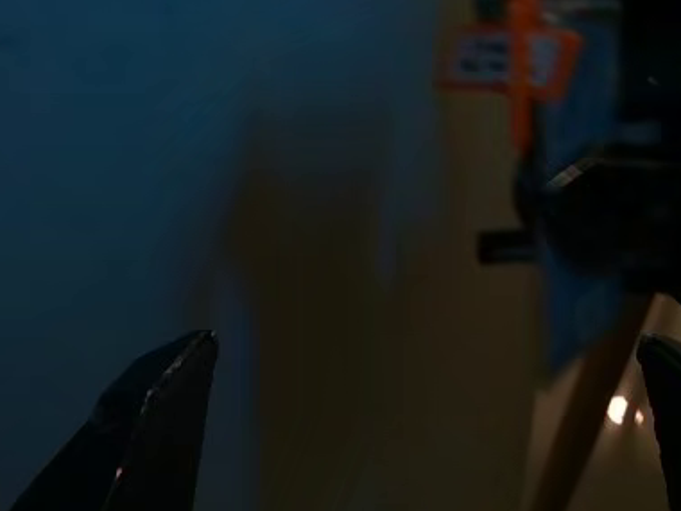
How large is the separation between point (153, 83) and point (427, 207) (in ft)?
0.546

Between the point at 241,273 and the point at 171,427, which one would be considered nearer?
the point at 171,427

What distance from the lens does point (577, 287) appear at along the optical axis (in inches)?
6.60

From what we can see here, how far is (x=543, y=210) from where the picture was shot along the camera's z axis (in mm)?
155

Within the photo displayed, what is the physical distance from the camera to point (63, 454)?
78mm

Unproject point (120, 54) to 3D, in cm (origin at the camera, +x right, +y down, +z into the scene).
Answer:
(-4.8, -4.4, 16.3)

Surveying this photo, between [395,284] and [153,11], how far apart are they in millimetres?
164

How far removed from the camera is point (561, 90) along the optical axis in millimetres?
149

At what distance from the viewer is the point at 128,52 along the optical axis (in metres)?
0.164

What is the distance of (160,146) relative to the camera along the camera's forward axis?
0.178 metres

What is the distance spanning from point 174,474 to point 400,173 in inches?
8.44

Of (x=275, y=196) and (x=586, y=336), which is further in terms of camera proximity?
(x=275, y=196)

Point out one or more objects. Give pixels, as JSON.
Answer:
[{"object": "bag", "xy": [583, 58]}]

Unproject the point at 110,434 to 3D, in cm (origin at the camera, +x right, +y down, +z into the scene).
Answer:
(-2.5, 2.0, 8.0)

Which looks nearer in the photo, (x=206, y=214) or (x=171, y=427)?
(x=171, y=427)

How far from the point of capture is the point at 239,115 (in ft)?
0.661

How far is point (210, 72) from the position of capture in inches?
7.42
